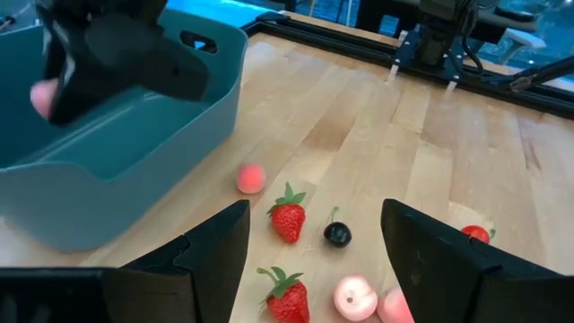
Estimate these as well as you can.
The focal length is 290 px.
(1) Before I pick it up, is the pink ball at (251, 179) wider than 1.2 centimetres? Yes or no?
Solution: yes
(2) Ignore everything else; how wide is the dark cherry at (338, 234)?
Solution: approx. 2.2 centimetres
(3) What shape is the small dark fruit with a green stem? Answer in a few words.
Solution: Round, like a ball
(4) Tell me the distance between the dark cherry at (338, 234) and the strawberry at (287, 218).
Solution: approx. 4.9 centimetres
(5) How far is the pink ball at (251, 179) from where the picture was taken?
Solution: approx. 30.3 centimetres
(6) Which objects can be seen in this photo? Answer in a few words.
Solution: Strawberries, a dark cherry, pinkish fruits, a blue bin, robot grippers
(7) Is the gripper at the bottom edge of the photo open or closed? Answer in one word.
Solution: Open
